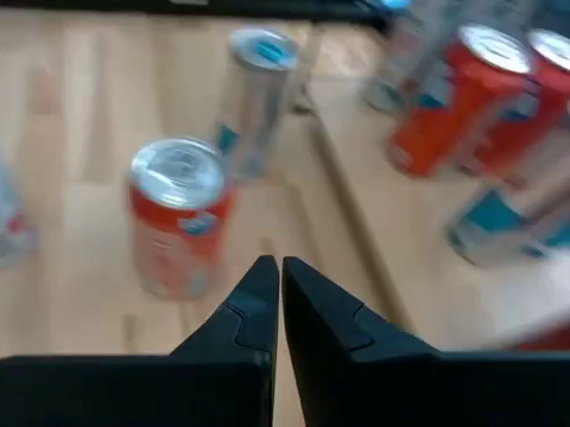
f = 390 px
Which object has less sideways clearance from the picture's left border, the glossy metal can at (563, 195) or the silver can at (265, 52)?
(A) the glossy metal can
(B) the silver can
(B)
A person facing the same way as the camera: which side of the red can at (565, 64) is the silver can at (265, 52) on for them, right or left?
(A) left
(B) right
(A)
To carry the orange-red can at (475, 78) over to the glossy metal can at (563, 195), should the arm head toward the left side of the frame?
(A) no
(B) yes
(A)
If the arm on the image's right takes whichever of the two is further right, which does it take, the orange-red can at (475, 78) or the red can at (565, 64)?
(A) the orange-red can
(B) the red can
(B)
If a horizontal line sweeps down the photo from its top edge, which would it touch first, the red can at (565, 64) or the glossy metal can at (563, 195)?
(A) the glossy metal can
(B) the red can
(B)
